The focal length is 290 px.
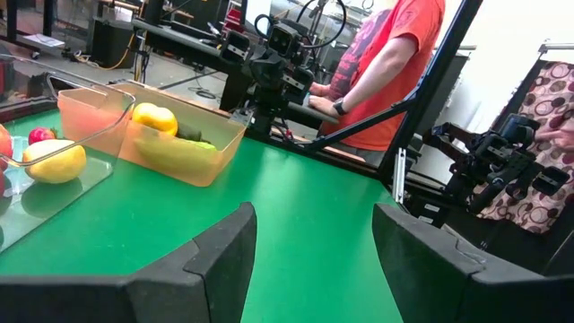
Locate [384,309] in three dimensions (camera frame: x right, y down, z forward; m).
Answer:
(0.115, 0.177, 0.350)

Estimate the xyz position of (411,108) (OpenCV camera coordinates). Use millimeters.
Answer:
(312, -144, 743)

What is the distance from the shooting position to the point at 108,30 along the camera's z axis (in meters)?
3.528

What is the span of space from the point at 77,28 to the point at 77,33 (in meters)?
0.076

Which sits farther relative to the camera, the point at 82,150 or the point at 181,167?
the point at 181,167

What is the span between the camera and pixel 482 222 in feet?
9.231

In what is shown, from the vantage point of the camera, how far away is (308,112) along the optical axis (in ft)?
3.503

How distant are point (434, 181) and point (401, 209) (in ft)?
1.161

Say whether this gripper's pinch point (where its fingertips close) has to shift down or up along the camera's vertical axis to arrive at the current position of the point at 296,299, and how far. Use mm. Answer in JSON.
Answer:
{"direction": "down", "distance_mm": 129}

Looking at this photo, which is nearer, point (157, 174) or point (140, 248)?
point (140, 248)

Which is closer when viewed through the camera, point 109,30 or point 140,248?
point 140,248

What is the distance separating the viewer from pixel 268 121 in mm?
747

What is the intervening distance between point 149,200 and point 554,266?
9.760ft

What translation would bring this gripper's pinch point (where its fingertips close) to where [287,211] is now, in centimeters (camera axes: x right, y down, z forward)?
(-1.4, 5.9, 37.7)

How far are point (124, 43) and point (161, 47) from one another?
3.239m

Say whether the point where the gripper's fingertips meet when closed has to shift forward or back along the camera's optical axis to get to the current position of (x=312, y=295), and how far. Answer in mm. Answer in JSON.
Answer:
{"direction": "forward", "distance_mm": 222}

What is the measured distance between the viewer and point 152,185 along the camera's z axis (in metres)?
0.415

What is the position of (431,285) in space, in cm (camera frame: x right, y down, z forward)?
(3.4, 2.9, 6.9)

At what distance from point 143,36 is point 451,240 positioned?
46.89 inches

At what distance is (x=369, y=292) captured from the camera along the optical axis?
370 mm

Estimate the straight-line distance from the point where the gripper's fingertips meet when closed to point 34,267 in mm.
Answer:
275

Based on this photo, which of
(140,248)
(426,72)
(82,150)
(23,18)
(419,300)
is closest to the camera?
(419,300)

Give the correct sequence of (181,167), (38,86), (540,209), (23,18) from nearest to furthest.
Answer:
(181,167) < (38,86) < (540,209) < (23,18)

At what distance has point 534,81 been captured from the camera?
2.570 m

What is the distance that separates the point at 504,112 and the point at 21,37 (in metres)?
5.395

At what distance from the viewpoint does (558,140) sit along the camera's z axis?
2307mm

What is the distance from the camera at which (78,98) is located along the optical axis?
1.482ft
